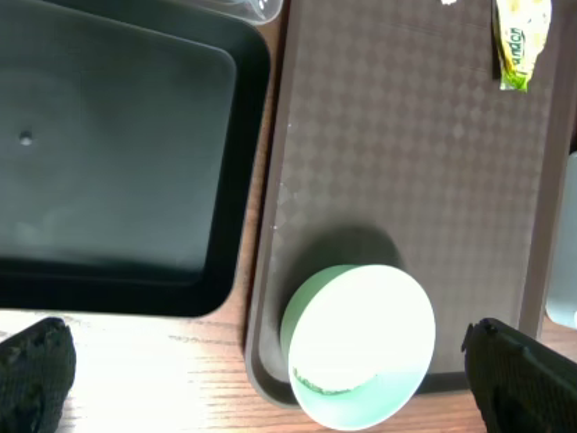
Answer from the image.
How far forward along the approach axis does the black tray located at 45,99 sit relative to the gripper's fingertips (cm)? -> Approx. 19.7 centimetres.
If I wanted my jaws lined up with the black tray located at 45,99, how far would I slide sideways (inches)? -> Left: 5.4 inches.
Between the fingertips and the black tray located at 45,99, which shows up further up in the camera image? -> The black tray located at 45,99.
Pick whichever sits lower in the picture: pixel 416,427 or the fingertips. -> Pixel 416,427.
